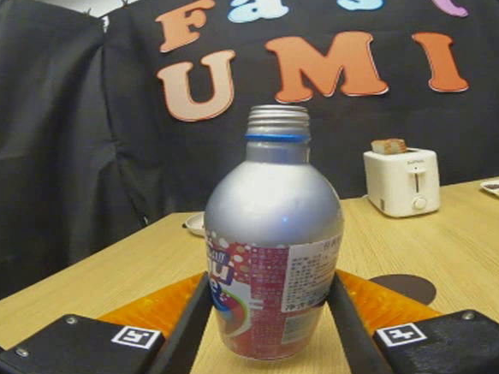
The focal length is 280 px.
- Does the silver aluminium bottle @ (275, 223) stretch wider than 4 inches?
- no
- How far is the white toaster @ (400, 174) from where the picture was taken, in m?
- About 0.547 meters from the camera.
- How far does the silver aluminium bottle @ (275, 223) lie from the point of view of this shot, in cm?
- Depth: 9.8 centimeters.
